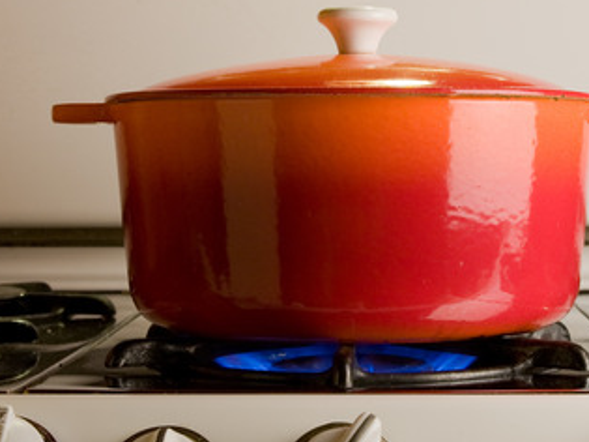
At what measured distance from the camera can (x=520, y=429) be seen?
51 centimetres

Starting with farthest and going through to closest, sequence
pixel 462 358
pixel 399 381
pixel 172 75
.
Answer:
pixel 172 75 > pixel 462 358 > pixel 399 381

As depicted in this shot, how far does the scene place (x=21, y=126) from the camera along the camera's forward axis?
100cm

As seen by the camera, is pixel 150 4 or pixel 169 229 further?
pixel 150 4

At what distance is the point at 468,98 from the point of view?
1.84 ft

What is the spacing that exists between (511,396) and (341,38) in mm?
238

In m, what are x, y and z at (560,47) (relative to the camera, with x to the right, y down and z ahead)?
(0.24, -0.16, 0.96)

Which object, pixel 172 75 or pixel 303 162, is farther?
pixel 172 75

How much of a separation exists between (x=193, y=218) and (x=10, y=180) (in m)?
0.45

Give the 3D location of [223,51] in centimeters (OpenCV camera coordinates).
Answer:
(-6, -16, 99)

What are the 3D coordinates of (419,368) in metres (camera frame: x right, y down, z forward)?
(0.07, 0.09, 0.63)

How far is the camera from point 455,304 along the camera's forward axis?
58 cm

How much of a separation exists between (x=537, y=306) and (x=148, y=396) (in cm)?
23

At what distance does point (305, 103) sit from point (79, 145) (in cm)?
48

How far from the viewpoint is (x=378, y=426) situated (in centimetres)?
49

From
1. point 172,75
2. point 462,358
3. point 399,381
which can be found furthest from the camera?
point 172,75

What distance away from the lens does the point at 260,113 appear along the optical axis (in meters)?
0.57

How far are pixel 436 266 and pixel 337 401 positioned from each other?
0.33 ft

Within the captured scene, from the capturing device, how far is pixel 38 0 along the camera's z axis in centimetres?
100

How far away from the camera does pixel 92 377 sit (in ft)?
1.94

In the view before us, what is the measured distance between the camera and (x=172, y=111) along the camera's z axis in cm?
59

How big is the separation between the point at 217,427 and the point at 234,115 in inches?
6.4

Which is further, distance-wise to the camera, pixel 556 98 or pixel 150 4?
pixel 150 4
